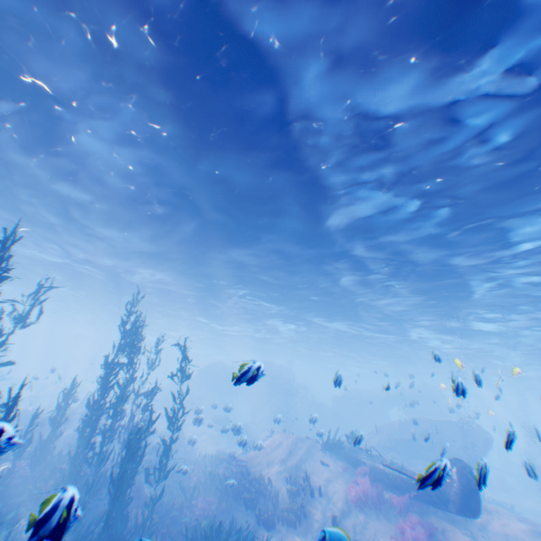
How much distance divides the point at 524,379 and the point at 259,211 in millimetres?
50234

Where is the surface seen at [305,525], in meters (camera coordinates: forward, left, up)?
(11.44, -1.48, -10.78)

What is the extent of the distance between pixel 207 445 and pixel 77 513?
85.9 ft

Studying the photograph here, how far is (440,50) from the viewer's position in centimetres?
577

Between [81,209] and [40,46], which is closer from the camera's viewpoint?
[40,46]

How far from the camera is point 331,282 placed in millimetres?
17625

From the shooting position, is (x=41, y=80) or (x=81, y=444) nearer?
(x=41, y=80)

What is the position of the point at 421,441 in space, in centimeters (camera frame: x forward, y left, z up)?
(2356, -1314, -1491)

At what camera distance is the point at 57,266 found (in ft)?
74.2

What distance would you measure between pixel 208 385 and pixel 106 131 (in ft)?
117

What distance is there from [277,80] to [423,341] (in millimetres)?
29006

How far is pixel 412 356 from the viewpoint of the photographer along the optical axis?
116 ft

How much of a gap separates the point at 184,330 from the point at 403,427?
31.1 meters

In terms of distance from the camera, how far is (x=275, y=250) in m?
14.8

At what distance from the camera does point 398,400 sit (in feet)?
126

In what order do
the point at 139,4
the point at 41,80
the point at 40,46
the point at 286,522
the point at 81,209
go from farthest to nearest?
the point at 81,209, the point at 286,522, the point at 41,80, the point at 40,46, the point at 139,4

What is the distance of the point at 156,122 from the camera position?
8.42 m

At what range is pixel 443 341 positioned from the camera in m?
26.6

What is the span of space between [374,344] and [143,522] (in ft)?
94.4

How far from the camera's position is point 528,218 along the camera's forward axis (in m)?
9.89

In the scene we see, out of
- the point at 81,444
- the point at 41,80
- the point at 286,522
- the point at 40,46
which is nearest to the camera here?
the point at 40,46

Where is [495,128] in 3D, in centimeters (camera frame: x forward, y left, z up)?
(709, -591, 374)

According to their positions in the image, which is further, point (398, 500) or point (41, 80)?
point (398, 500)
